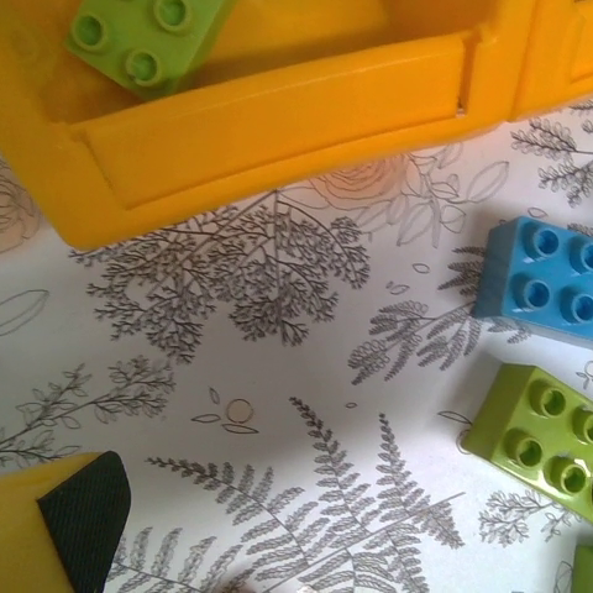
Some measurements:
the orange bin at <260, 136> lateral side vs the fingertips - left
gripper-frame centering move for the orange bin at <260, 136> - left by 2.3 centimeters, up by 5.7 centimeters
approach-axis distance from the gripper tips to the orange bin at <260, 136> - 4.8 centimeters
